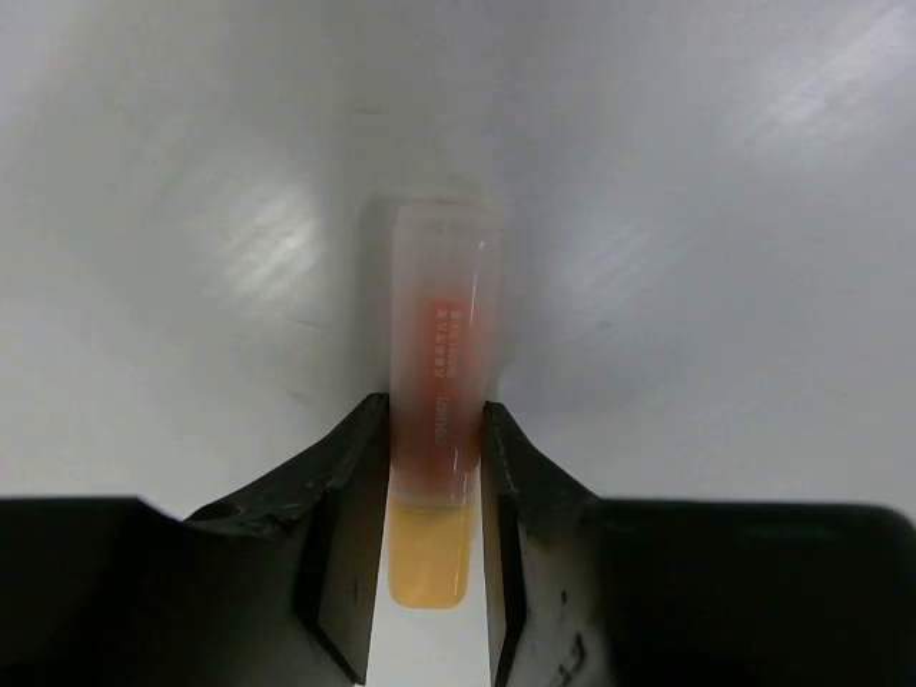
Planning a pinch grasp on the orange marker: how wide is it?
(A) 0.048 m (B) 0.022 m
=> (B)
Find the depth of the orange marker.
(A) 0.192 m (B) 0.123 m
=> (B)
